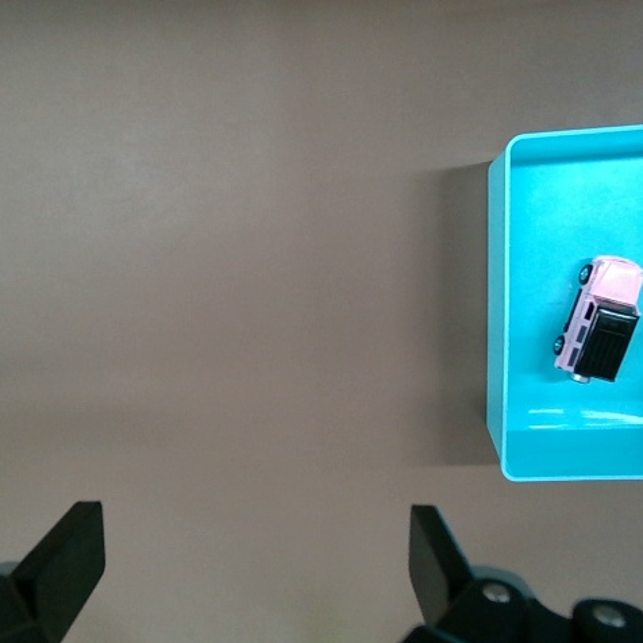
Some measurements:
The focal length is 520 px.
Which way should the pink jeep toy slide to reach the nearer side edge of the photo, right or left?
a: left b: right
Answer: b
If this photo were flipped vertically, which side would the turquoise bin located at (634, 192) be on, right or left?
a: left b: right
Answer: b
